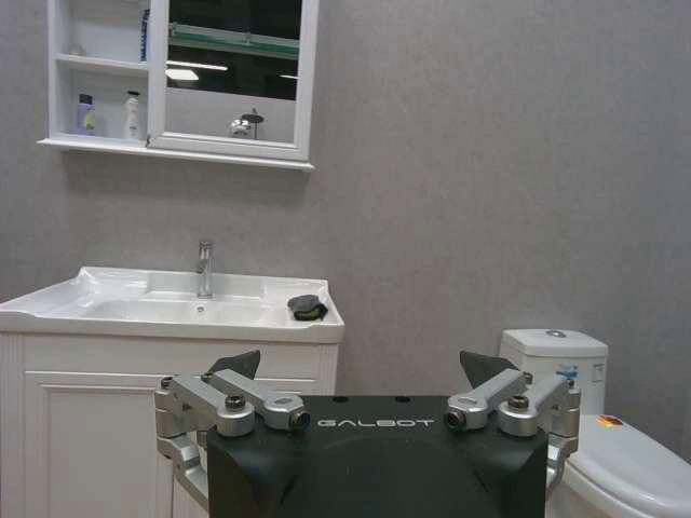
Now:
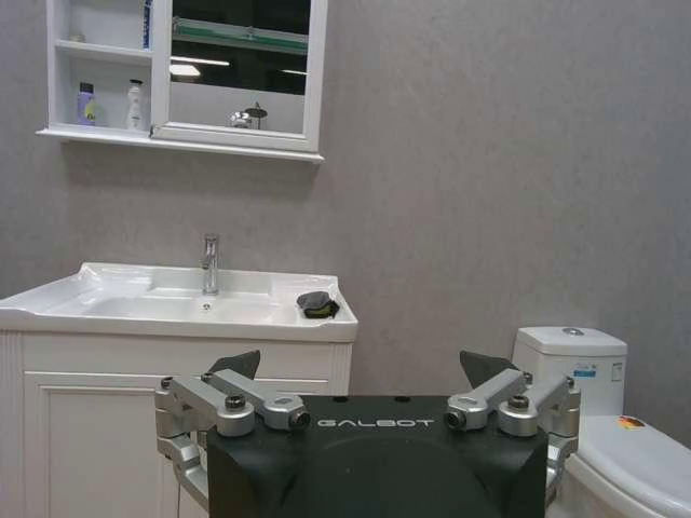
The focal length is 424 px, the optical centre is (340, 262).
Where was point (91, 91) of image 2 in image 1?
[90, 102]
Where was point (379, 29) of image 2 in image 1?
[367, 43]
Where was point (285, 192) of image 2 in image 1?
[277, 199]
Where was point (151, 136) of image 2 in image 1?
[148, 145]
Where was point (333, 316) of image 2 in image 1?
[321, 318]
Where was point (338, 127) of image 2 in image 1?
[328, 137]
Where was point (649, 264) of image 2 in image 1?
[630, 269]
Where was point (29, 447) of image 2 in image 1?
[29, 443]
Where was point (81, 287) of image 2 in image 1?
[80, 290]
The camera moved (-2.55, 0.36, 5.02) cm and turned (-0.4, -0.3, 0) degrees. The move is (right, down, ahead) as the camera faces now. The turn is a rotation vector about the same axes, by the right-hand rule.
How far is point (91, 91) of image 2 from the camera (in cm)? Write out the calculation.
In image 1: (90, 102)
Lens distortion: small
Without the rotation = (90, 102) rotated by (0.4, 0.3, 0) degrees = (92, 99)
Disparity in y = 99 - 91 = 8 px, too small to triangulate
Estimated depth ~ 119.8 cm
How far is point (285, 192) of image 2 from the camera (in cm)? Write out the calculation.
In image 1: (277, 199)
Lens distortion: small
Without the rotation = (277, 199) rotated by (0.4, 0.3, 0) degrees = (279, 196)
Disparity in x = 279 - 285 = -6 px, too small to triangulate
Estimated depth ~ 137.9 cm
